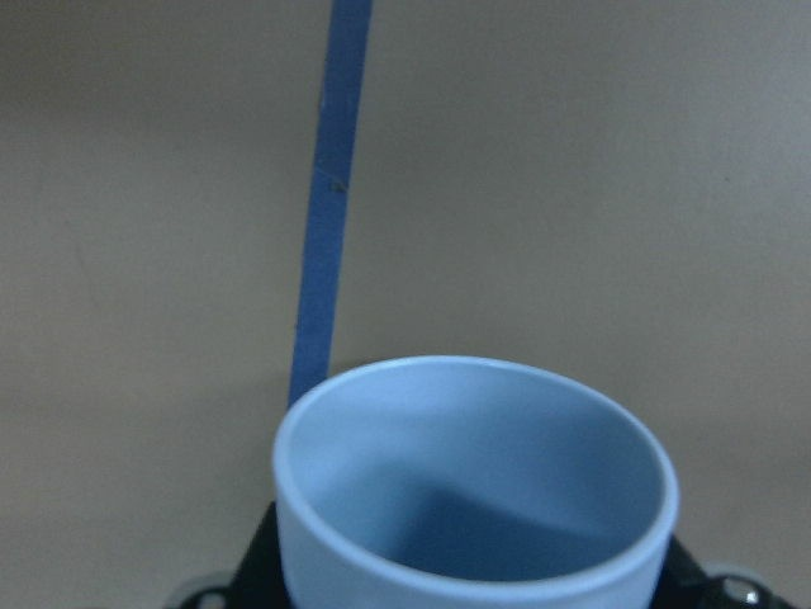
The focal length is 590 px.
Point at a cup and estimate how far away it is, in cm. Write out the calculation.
Location: (507, 482)
Opposite edges: (275, 482), (677, 482)
Size in pixels = 677 - 275 = 402 px
Real size: about 10.2 cm
Depth = focal length * real size / size in pixels = 590 * 10.2 / 402 = 15.0 cm
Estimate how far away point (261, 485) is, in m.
0.17
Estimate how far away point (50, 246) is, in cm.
15.8
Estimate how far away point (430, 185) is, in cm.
16.1
